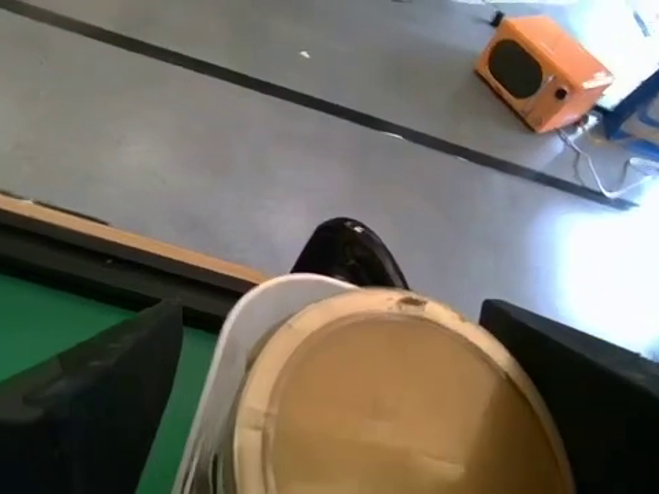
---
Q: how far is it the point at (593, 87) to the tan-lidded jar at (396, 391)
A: 2.16m
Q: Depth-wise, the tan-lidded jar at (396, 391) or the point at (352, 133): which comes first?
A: the tan-lidded jar at (396, 391)
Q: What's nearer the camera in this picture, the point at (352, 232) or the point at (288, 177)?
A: the point at (352, 232)
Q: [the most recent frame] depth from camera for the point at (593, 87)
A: 1.86m
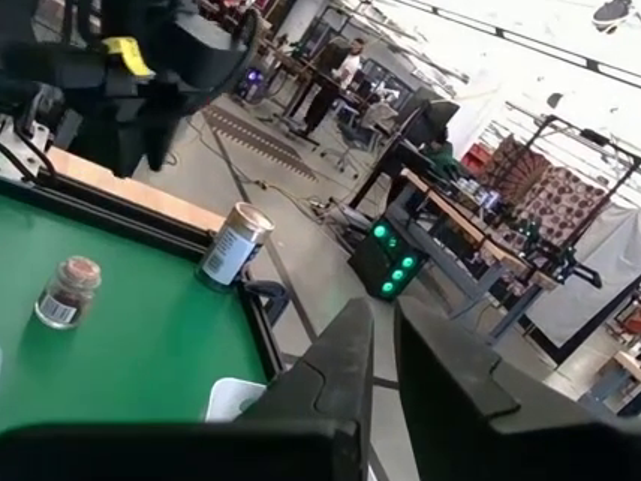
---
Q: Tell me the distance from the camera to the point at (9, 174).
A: 0.56m
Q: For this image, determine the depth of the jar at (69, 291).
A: 0.43m
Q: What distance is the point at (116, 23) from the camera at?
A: 0.34m
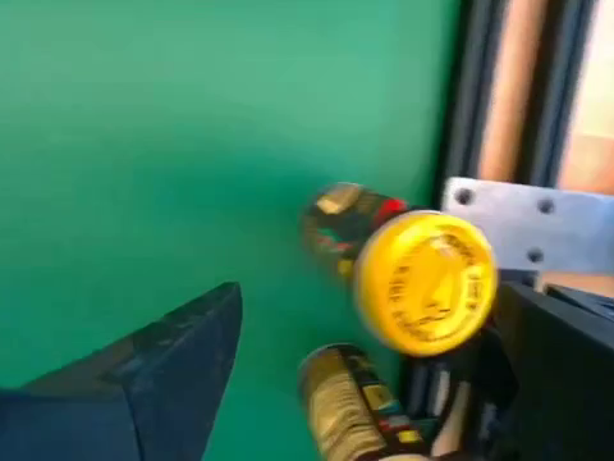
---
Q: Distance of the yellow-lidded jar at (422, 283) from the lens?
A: 0.14m
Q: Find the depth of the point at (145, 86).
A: 0.21m
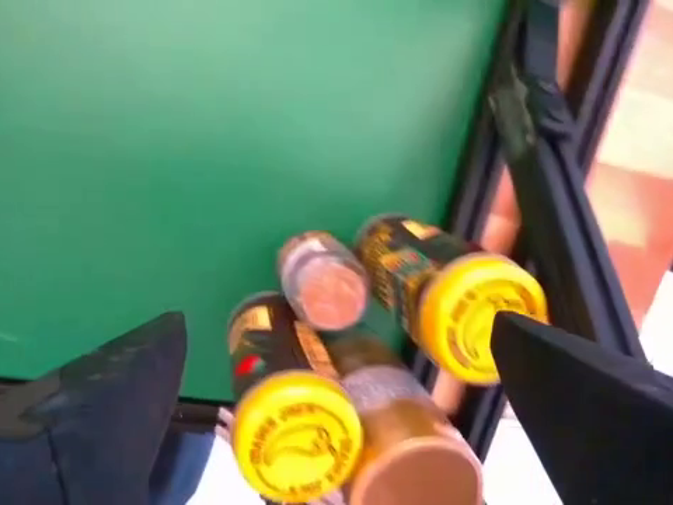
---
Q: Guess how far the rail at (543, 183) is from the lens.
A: 0.21m
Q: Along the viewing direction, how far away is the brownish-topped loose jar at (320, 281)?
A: 0.22m
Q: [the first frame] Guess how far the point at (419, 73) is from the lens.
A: 1.93m
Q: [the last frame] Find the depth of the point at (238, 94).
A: 0.24m
